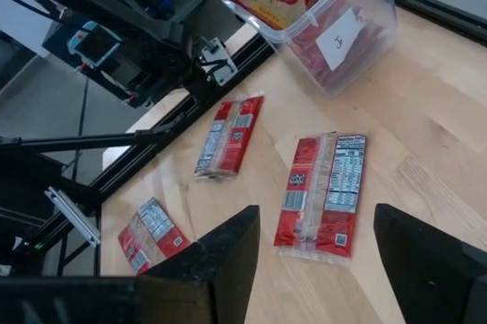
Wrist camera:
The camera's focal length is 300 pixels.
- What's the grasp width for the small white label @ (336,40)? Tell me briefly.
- Looks like 6 centimetres.
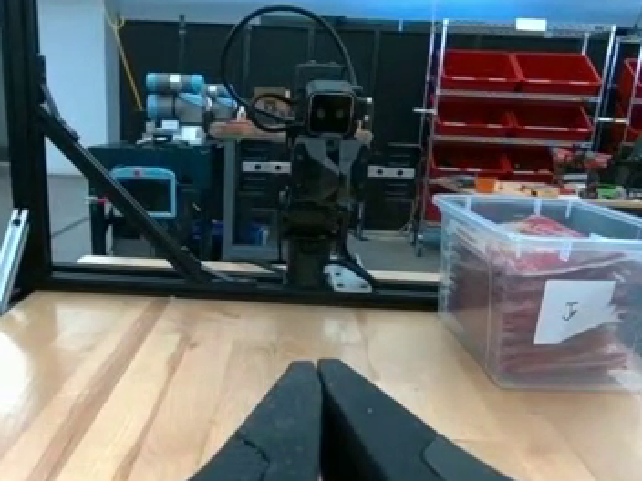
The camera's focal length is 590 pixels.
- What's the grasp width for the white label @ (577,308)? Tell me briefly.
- Looks like 7 centimetres.
